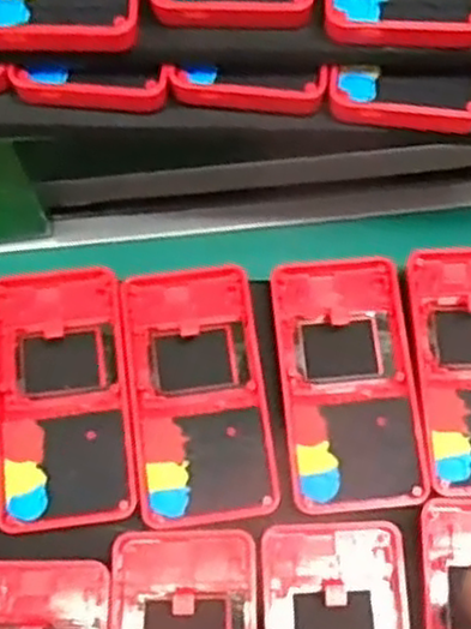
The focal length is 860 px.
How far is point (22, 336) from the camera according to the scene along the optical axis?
1.372ft

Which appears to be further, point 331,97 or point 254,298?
point 254,298

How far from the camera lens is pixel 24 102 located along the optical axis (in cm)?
34.5

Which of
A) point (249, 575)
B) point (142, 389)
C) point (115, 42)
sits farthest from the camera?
point (142, 389)

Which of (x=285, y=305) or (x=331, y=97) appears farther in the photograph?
(x=285, y=305)

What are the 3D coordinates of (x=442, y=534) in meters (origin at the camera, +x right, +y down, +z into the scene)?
(0.094, 0.099, 0.380)

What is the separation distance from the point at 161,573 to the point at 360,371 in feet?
0.450

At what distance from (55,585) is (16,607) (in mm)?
19

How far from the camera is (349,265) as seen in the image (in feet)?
1.397

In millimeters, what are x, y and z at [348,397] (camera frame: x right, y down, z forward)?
(54, 40, 403)

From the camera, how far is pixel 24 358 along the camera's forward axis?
1.363ft

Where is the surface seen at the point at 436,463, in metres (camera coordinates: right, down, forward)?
(0.092, 0.069, 0.387)

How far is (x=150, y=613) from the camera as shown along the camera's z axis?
1.205ft

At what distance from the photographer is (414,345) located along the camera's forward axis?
0.408 meters

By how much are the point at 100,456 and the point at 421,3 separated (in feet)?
0.764

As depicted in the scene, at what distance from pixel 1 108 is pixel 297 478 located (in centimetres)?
20.0

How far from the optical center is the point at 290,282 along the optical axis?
0.422 metres

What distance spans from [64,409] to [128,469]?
0.143 ft

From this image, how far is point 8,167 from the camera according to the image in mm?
394

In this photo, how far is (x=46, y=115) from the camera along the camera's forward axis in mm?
348

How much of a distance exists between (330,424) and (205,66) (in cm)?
16.7

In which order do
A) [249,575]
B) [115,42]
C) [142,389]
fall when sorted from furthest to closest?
[142,389] → [249,575] → [115,42]
